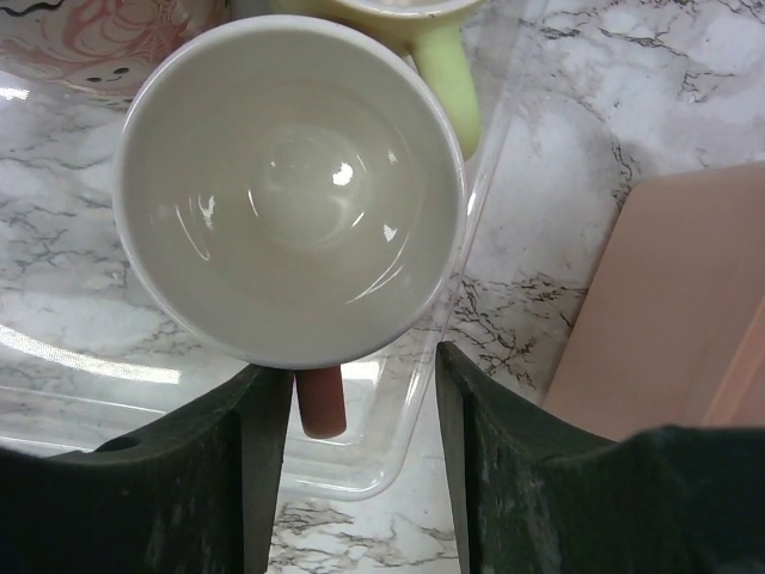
How far is the mug located at (291,200) from me, looking through this camera?
Answer: 5.1 in
gripper aperture needed for the mug located at (291,200)?
Answer: 3.1 in
